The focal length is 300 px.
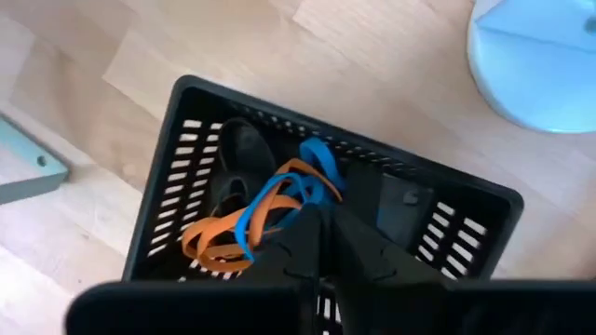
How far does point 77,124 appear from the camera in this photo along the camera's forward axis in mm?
193

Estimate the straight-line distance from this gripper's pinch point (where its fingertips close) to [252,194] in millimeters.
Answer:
58

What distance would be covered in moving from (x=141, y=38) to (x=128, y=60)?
15 millimetres

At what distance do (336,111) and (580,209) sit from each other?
6.03 inches

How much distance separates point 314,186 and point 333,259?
0.070 m

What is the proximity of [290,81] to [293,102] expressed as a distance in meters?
0.013

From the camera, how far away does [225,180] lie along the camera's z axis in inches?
6.98

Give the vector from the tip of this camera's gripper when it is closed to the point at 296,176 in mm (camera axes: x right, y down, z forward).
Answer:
(-11, -13, 43)

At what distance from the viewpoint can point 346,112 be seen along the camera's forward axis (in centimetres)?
17.8

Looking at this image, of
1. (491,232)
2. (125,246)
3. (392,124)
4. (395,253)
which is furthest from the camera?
(125,246)

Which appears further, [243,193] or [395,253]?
[243,193]

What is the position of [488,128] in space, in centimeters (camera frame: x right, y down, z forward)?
(11.0, -2.1, 17.3)

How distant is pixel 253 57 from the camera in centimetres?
17.8

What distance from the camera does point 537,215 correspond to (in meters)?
0.177

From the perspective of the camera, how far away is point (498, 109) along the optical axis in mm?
168

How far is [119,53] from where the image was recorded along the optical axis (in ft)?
0.604

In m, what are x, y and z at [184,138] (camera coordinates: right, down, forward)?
(-0.055, -0.013, 0.148)

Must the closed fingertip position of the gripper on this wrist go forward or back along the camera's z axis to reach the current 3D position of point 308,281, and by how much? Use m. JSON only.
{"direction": "back", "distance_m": 0.052}

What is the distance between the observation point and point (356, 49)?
0.173m

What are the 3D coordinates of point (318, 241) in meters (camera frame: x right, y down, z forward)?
(0.005, 0.019, 0.076)

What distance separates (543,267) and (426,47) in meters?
0.149

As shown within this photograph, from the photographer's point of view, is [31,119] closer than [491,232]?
No

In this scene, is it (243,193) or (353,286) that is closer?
(353,286)

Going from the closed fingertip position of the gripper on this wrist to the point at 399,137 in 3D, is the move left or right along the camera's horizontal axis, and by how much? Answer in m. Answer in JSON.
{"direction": "right", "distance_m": 0.050}

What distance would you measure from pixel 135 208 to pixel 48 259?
0.252 ft

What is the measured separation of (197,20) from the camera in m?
0.177

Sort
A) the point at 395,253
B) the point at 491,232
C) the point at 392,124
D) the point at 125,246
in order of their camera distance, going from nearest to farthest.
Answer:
1. the point at 395,253
2. the point at 491,232
3. the point at 392,124
4. the point at 125,246
